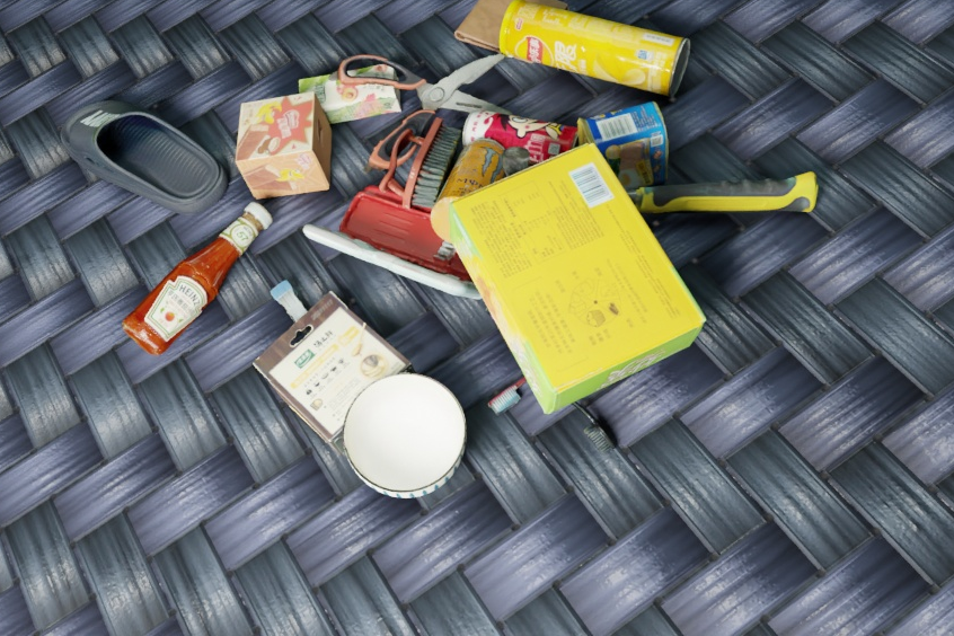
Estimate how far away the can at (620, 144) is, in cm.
111.2
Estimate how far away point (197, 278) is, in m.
1.137
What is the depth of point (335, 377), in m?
1.036
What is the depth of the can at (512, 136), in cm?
117.8
